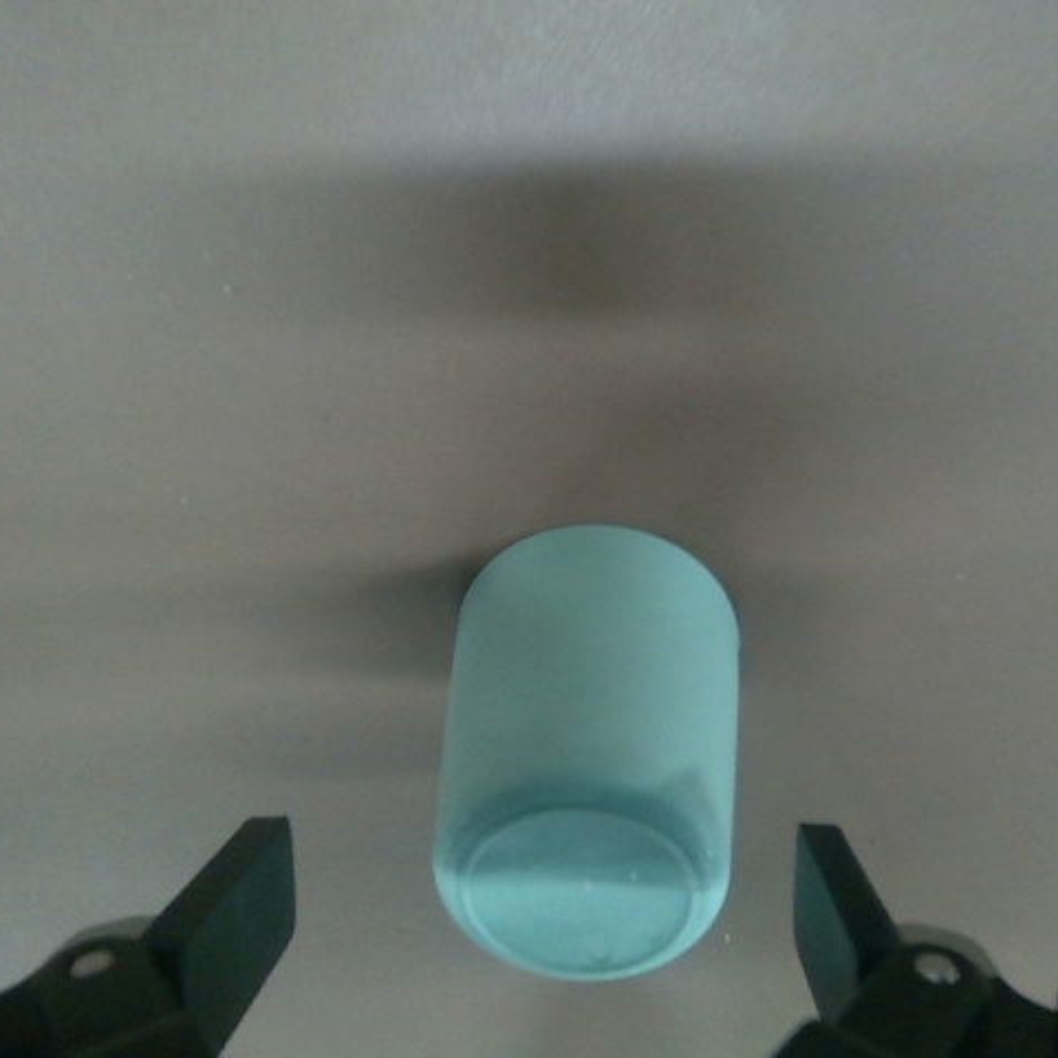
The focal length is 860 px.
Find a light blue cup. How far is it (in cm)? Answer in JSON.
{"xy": [583, 858], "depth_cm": 15.4}
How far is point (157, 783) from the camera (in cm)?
25.7
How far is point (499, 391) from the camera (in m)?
0.201
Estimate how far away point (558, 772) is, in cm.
15.1
